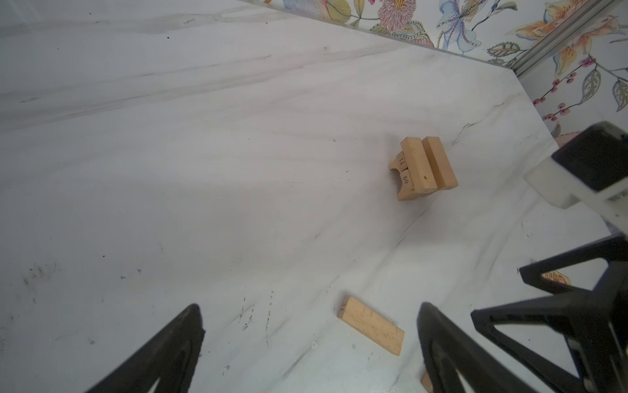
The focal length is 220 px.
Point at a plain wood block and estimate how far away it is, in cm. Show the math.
Location: (413, 149)
Edges: (408, 137), (428, 194)
Span in pixels = √((428 - 408)² + (194 - 137)²) = 60 px
Actual span ≈ 7.9 cm
Depth = focal length · actual span / span in pixels = 220 · 7.9 / 60 = 29.0 cm
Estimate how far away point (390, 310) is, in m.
0.273
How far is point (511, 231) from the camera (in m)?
0.387
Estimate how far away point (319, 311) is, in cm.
24.9
